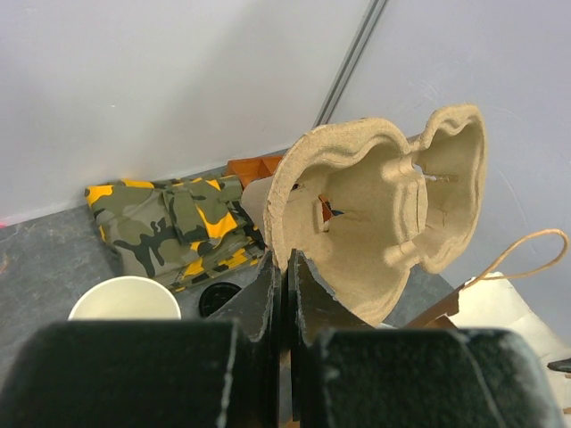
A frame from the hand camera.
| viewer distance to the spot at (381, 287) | 19 centimeters |
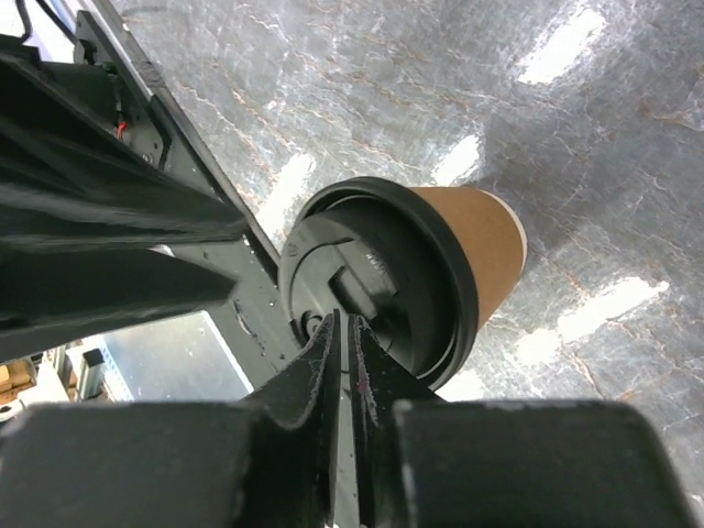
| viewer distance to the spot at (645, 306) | 19 centimeters |
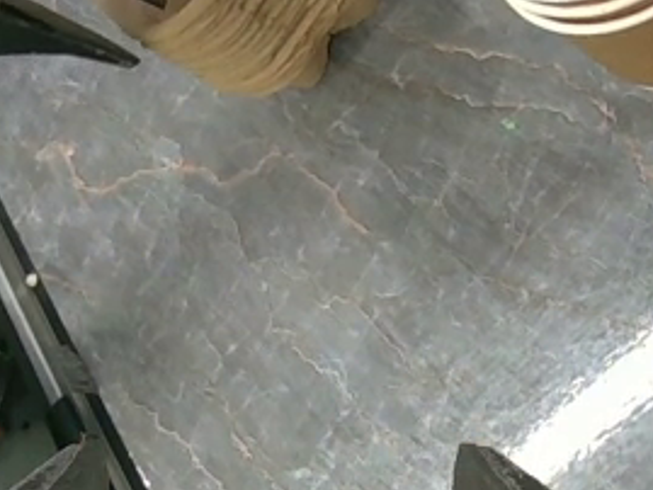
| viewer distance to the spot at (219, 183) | 52 centimeters |
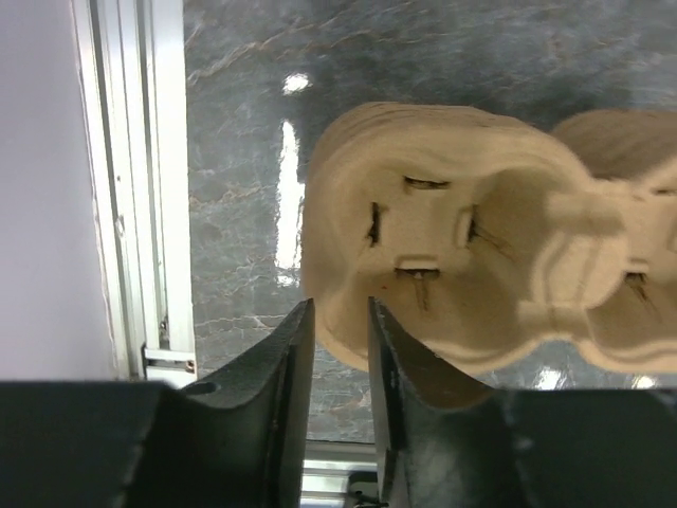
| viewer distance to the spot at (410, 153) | 13 centimeters |
